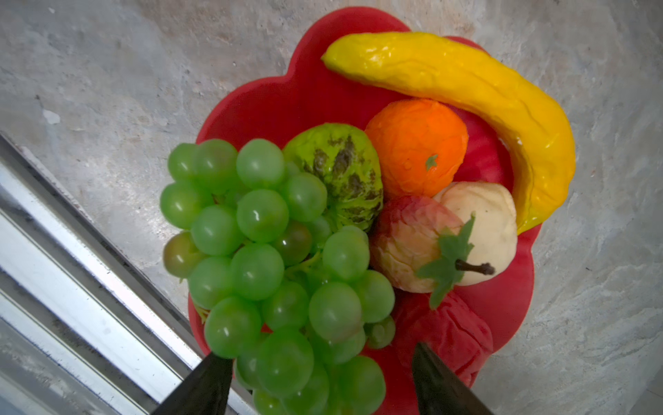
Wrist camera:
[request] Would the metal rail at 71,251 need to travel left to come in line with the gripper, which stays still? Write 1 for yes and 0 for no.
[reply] 0
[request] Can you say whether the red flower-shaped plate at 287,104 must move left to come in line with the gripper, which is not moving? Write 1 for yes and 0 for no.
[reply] 0
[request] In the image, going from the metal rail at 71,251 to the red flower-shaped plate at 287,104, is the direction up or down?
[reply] Up.
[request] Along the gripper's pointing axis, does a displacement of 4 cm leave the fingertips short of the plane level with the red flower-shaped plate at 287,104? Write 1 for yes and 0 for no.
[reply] 1
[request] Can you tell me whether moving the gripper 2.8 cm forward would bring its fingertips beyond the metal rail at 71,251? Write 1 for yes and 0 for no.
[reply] 0
